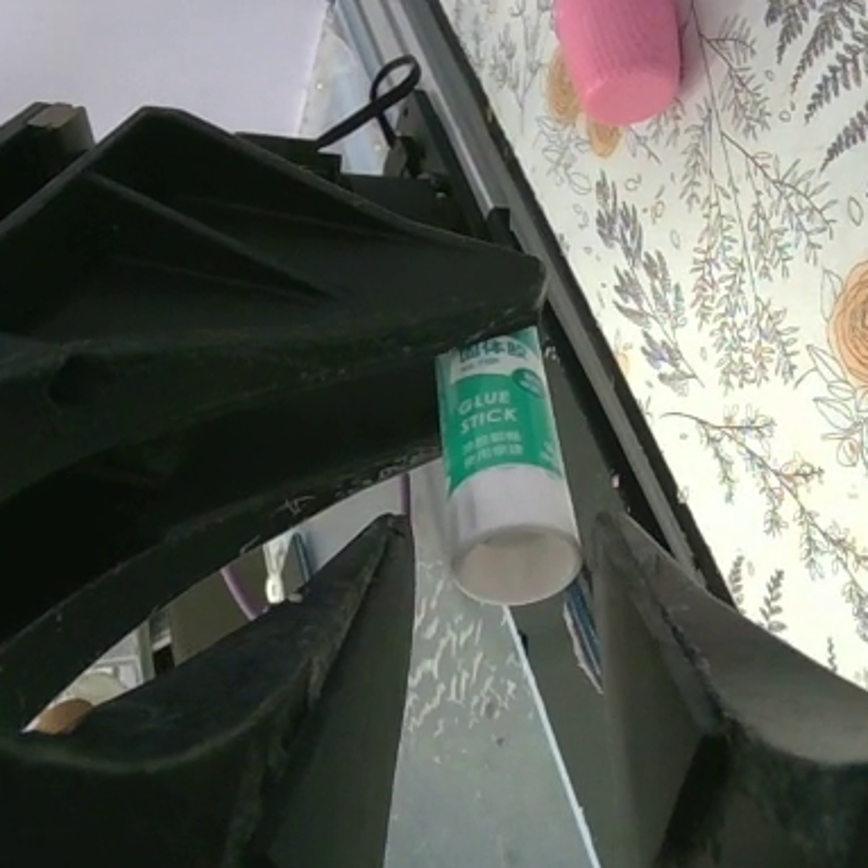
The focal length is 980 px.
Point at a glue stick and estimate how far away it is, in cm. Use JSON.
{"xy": [508, 499], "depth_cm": 14.5}
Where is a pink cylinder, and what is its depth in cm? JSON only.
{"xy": [615, 14], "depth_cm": 34.7}
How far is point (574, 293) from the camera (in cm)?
45.0
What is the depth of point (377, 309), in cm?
16.3
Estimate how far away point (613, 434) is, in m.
0.422
